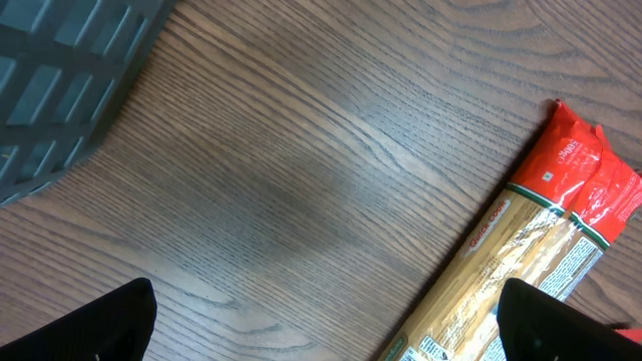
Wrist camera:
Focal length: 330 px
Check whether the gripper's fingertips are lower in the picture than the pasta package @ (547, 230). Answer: yes
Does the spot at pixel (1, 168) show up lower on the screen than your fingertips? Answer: no
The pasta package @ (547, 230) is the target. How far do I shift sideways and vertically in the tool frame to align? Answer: right: 153 mm, then down: 54 mm
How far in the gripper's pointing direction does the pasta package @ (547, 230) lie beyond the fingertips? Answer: roughly 112 mm
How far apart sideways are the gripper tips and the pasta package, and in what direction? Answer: right: 153 mm
